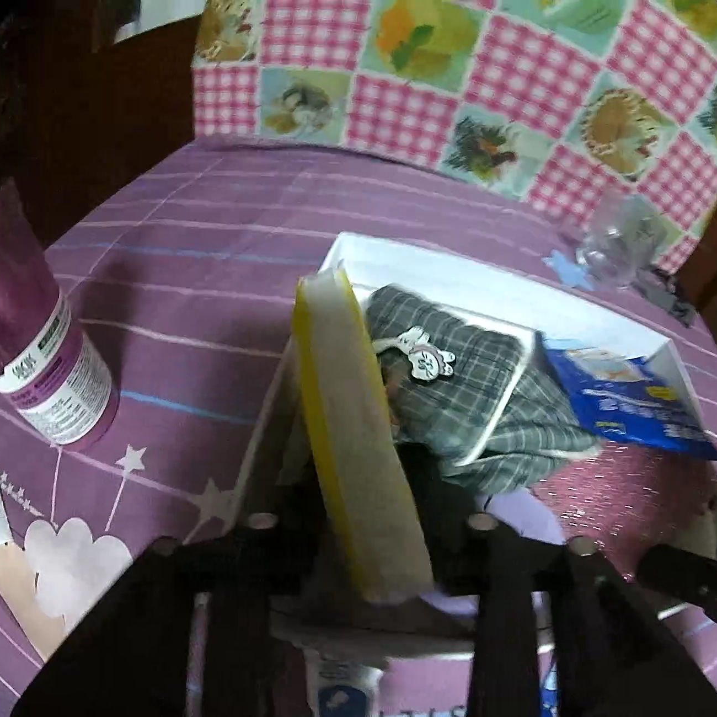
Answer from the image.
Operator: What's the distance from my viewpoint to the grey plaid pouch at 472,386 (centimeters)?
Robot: 12.3 centimeters.
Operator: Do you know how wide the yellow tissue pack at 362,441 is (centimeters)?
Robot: 2.2 centimeters.
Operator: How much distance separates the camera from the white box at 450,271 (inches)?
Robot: 7.5 inches.
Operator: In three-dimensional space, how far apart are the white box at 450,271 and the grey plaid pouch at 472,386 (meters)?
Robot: 0.094 meters.
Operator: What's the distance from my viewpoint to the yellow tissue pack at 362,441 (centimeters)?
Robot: 8.3 centimeters.
